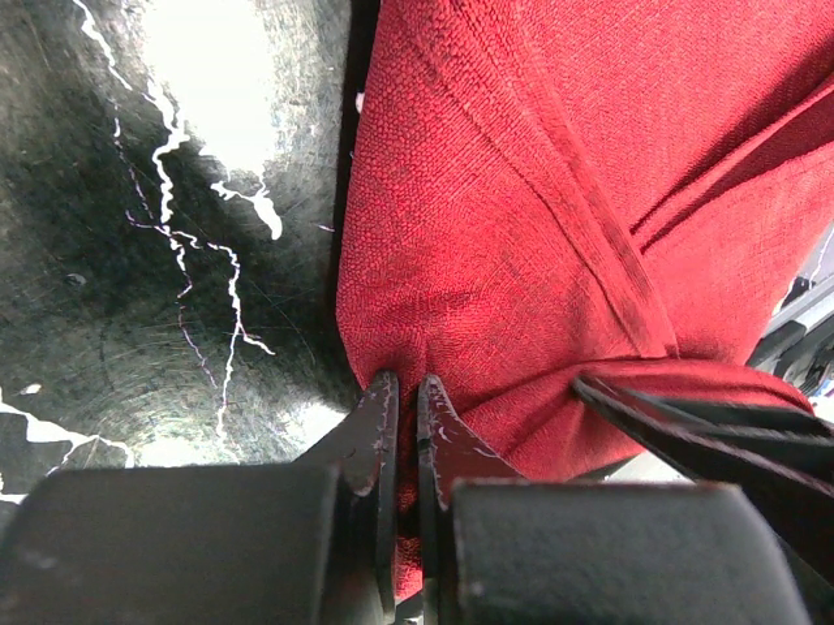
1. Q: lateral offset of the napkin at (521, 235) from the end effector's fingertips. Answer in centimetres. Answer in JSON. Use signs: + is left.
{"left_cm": -3.3}
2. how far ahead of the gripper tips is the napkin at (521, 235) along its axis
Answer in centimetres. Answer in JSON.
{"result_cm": 3.6}
